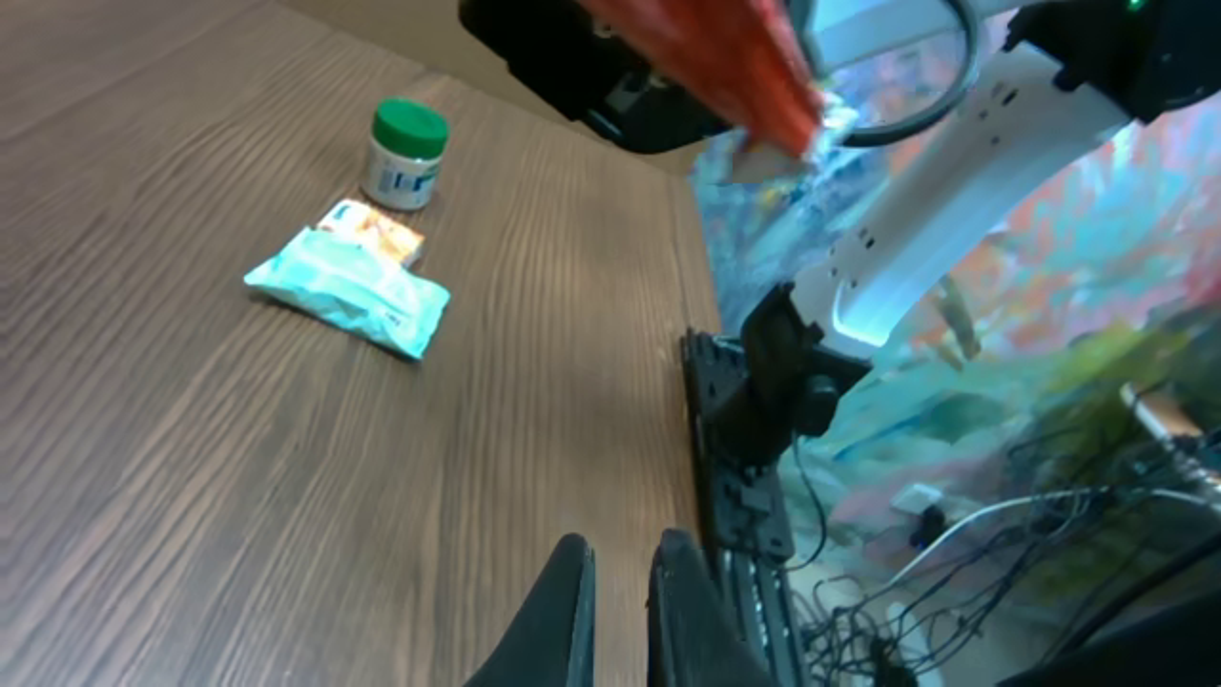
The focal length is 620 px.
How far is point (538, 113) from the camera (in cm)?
88.1
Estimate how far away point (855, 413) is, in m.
1.312
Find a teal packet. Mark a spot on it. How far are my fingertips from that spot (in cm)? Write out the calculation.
Where the fingertips would meet: pixel (605, 564), depth ≈ 9.5 cm
Teal packet: pixel (325, 275), depth ≈ 45.8 cm
Ahead = object depth - fingertip depth = 45.8 - 9.5 = 36.3 cm
Right of the fingertips ≈ -21.2 cm
Down from the fingertips ≈ -8.5 cm
Distance = √(ahead² + right² + down²) = √(36.3² + (-21.2)² + (-8.5)²) = 42.9 cm
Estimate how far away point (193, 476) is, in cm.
34.7
